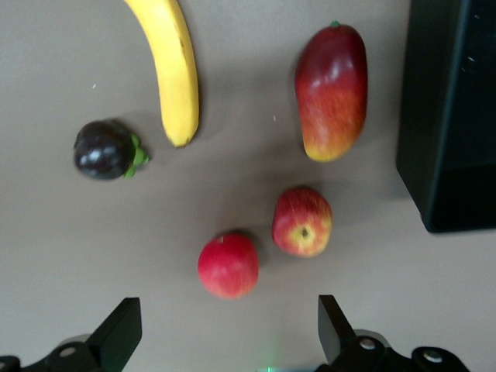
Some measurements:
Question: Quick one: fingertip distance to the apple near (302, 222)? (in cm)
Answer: The apple near (302, 222) is located 16.5 cm from the end effector's fingertips.

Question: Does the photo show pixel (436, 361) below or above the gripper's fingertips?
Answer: Pixel (436, 361) appears below the gripper's fingertips in the photo.

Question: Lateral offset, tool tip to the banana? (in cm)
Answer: The arm's lateral step to align the jaws with the banana is 6.4 cm to the left.

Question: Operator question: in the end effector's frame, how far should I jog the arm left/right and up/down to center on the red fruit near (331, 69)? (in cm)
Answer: To line the gripper up with the red fruit near (331, 69) in its own frame, it should move 7.5 cm to the right and 15.1 cm up.

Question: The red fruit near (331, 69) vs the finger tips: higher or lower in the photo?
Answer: The red fruit near (331, 69) is higher in the photo.

